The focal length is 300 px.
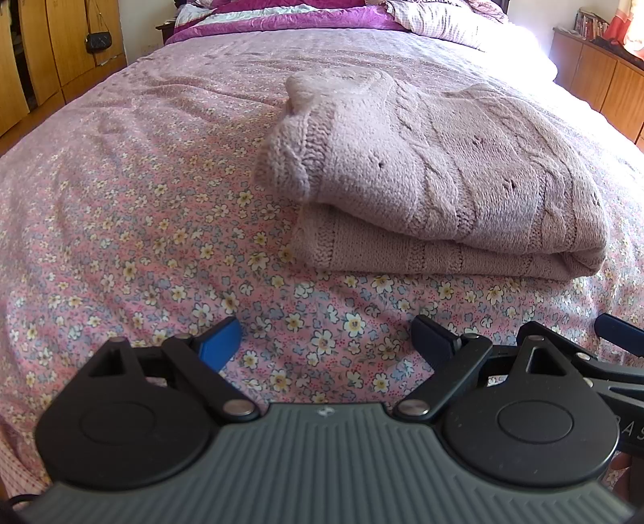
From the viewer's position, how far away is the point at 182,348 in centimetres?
8.4

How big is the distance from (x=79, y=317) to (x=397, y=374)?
0.181 metres

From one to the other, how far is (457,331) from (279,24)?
127.9 cm

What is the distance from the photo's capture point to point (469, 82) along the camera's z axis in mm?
448

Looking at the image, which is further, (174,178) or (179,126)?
(179,126)

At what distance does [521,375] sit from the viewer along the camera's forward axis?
0.063 meters

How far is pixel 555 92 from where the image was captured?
663mm

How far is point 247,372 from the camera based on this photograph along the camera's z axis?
12.8 centimetres

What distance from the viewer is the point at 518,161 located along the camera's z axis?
0.140 meters

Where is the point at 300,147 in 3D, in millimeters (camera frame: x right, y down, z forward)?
(-10, -38, 110)

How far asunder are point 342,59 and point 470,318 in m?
0.505

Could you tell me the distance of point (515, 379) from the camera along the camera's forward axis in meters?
0.062

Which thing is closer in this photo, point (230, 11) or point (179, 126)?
point (179, 126)

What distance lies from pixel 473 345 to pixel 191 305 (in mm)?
133

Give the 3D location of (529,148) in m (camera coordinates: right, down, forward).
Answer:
(0.128, -0.063, 0.150)

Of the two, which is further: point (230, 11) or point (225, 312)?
point (230, 11)

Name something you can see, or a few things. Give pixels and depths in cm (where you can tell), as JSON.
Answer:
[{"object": "flowered bed sheet", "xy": [141, 226], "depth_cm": 17.6}, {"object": "pale pink cable-knit sweater", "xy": [439, 181]}]

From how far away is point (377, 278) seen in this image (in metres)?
0.157
